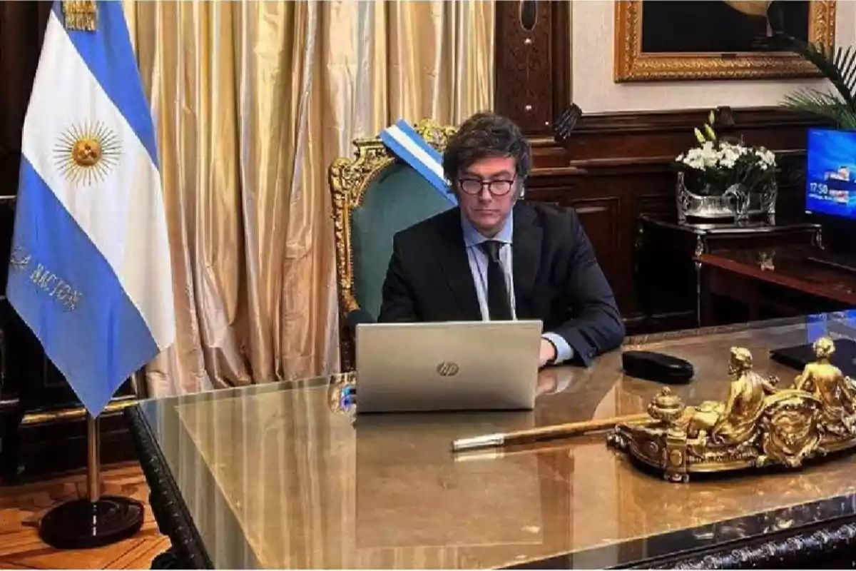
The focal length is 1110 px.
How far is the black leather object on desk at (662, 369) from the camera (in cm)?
206.4
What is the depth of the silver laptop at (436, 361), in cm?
177.8
